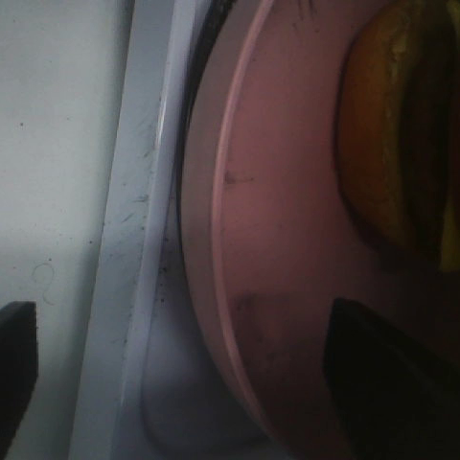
In the pointing direction, the distance still to close between the jaws and the scuffed white sill near x=135, y=241 is five centimetres.
Relative to the end effector, the scuffed white sill near x=135, y=241 falls on the left.
